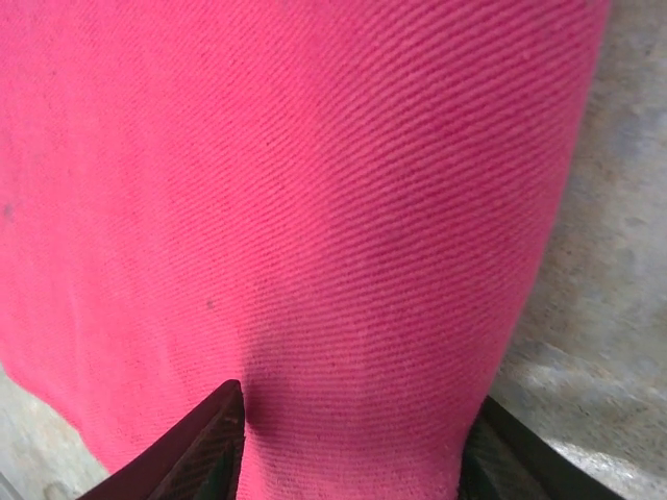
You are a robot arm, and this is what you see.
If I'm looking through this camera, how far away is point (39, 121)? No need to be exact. 16 centimetres.
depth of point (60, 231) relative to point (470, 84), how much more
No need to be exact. 11 centimetres.
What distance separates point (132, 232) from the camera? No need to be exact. 14 centimetres.
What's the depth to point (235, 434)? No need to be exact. 8 centimetres.
